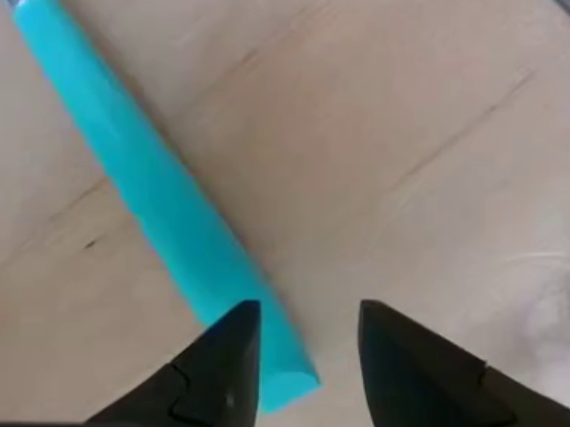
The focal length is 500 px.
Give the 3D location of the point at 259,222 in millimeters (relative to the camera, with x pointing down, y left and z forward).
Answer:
(2, 7, 128)

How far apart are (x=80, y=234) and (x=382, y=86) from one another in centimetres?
8.4

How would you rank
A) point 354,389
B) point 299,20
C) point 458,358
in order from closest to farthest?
point 458,358 < point 299,20 < point 354,389

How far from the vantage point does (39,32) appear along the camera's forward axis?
0.351 ft

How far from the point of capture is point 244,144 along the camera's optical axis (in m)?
0.122

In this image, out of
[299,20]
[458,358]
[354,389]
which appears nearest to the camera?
[458,358]

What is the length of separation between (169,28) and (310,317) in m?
0.082

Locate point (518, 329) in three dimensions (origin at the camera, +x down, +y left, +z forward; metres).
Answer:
(0.034, -0.068, 0.149)

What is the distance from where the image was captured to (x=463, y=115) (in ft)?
0.421

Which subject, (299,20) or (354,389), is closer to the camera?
(299,20)

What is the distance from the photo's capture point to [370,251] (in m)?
0.135

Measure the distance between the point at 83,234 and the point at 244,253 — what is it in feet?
0.136

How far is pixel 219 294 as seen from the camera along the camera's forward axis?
12.0cm

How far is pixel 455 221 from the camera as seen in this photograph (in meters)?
0.136

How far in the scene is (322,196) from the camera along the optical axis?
5.08 inches

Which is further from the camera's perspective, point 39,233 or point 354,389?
point 354,389

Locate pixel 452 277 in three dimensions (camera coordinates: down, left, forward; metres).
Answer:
(0.018, -0.046, 0.141)

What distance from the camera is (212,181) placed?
0.406 ft

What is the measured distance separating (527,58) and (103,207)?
11.1 centimetres

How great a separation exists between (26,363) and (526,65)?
5.97 inches

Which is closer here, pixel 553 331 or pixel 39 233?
pixel 39 233

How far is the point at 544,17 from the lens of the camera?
0.409ft
